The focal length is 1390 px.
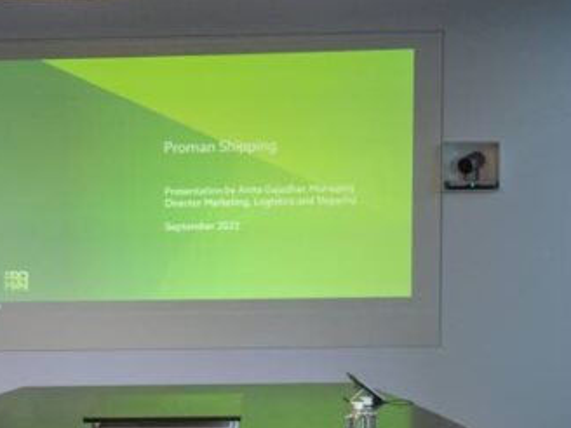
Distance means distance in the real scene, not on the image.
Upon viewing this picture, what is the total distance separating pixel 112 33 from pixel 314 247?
1600 millimetres

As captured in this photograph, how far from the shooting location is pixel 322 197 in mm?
7659

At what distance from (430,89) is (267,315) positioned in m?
1.49

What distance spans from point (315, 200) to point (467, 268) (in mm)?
887

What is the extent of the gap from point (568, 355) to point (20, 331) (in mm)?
2977

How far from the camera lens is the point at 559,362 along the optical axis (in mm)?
7714

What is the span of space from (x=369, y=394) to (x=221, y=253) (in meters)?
3.17

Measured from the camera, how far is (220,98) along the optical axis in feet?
24.9

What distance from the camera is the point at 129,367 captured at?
300 inches

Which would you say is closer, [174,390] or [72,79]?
[174,390]

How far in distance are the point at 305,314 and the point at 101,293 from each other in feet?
3.69

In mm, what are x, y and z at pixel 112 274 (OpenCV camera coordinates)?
(-955, 330, 7625)

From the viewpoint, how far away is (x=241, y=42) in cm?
757

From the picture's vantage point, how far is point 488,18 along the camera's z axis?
300 inches

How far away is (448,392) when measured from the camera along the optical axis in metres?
7.70

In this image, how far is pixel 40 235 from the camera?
7.56m

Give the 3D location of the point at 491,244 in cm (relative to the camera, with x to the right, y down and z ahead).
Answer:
(109, 17, 765)

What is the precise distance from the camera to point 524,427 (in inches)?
303

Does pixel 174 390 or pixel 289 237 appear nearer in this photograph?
pixel 174 390

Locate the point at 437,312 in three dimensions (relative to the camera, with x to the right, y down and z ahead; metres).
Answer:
(0.81, 0.54, 7.67)
